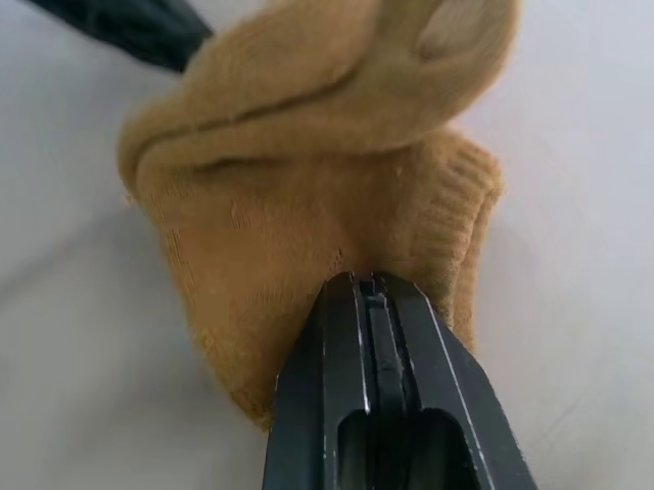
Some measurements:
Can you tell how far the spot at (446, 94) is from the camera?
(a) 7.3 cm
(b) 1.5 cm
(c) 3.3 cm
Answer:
a
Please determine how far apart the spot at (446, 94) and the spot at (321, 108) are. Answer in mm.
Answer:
24 mm.
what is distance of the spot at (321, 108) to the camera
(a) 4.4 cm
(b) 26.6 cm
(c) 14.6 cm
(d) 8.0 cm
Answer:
d
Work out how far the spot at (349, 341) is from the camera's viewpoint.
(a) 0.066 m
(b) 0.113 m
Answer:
a
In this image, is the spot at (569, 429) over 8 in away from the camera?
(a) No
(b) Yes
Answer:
a
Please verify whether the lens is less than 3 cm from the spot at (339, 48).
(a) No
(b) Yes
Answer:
a
